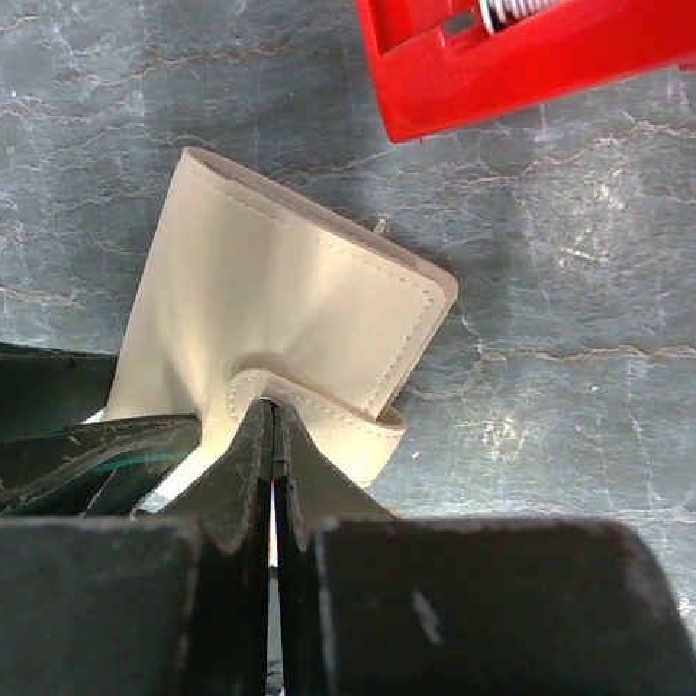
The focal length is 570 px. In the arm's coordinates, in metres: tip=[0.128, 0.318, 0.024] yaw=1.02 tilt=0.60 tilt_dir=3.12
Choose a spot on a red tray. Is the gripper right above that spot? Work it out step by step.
Red tray: at (515, 65)
Spot straight below the gripper: (297, 382)
Offset right in the image ≈ 0.048 m
Offset up in the image ≈ 0.077 m
Image right, in the arm's axes = (cos(yaw), sin(yaw)) = (cos(1.02), sin(1.02)) = (0.523, 0.852)
Image up, in the arm's axes = (-sin(yaw), cos(yaw)) = (-0.852, 0.523)
Move = offset right × image right + offset up × image up = 0.048 × (0.523, 0.852) + 0.077 × (-0.852, 0.523) = (-0.040, 0.081) m
Target = tip + move = (0.128, 0.318) + (-0.040, 0.081) = (0.088, 0.399) m
Distance to move = √((-0.040)² + 0.081²) = 0.090 m
Lined up (within 0.02 m)? 0.090 ≥ 0.02, so no
